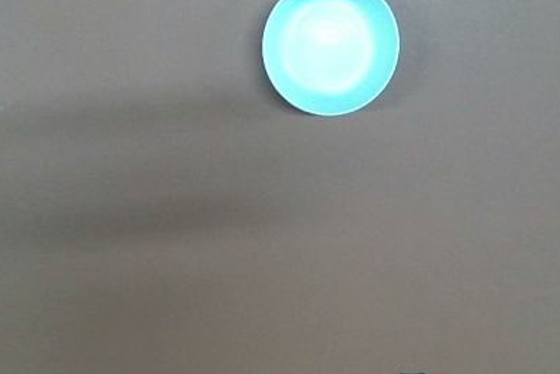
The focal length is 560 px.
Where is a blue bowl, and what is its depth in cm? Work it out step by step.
Location: (330, 45)
Edges: (261, 45), (400, 45)
Apparent span = 400 - 261 = 139 px
Actual span ≈ 12.6 cm
Depth = focal length * actual span / apparent span = 560 * 12.6 / 139 = 50.8 cm
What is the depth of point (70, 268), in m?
0.591
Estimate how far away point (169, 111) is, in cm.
54.6
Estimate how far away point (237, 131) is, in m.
0.551
